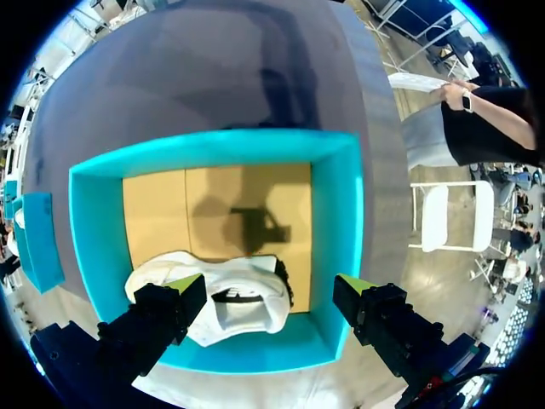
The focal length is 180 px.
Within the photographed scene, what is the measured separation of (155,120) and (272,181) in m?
0.255

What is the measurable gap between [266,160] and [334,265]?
0.173 metres

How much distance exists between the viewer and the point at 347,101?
29.2cm

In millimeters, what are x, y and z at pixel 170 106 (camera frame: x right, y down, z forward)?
(-189, -191, 261)

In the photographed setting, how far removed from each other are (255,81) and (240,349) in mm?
457

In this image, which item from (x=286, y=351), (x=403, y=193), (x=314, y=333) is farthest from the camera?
(x=403, y=193)

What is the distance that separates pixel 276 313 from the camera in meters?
0.182

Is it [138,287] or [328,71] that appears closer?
[138,287]

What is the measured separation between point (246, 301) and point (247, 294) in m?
0.014

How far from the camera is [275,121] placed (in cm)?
28.3

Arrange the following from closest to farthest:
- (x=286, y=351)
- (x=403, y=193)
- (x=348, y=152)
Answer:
(x=348, y=152), (x=286, y=351), (x=403, y=193)

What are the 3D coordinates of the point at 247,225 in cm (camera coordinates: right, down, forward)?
(-3.8, 2.7, 28.7)

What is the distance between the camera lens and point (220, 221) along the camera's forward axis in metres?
0.283

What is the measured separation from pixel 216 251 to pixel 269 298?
0.430 ft

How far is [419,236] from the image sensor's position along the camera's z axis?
1186 mm

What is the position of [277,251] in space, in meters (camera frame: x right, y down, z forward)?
(0.010, 0.071, 0.293)

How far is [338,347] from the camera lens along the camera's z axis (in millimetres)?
178

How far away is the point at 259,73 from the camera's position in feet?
0.890

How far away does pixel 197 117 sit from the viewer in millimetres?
269

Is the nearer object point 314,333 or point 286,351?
point 286,351

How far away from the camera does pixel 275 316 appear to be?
18.1 centimetres

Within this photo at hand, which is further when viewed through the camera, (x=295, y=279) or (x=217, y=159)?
(x=295, y=279)

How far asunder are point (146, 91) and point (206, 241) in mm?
341
